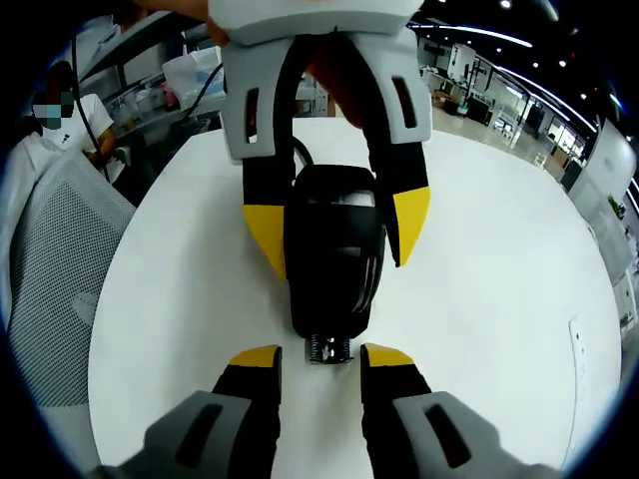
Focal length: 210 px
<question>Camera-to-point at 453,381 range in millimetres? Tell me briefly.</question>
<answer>It's about 109 millimeters away.</answer>
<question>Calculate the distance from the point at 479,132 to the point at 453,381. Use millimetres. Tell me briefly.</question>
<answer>~4390 millimeters</answer>
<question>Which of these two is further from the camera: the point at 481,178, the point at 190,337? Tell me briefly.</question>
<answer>It's the point at 481,178.</answer>
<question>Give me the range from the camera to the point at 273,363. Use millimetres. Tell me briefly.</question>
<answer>I'd estimate 83 millimeters.</answer>
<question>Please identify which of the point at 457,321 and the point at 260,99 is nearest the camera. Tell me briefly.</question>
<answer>The point at 260,99.</answer>
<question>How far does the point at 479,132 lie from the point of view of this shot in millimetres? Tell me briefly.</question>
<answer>Close to 2678 millimeters.</answer>
